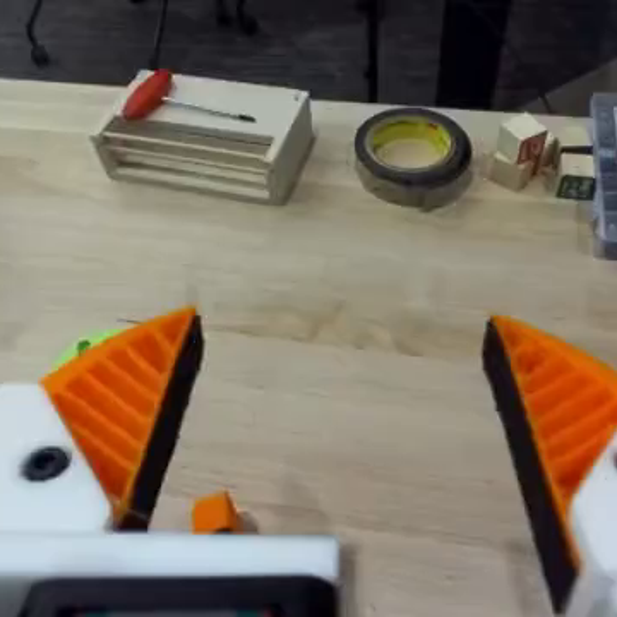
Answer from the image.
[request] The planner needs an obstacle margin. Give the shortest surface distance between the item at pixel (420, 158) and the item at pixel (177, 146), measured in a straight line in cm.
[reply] 4 centimeters.
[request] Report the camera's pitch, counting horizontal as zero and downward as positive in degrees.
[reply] 54°.
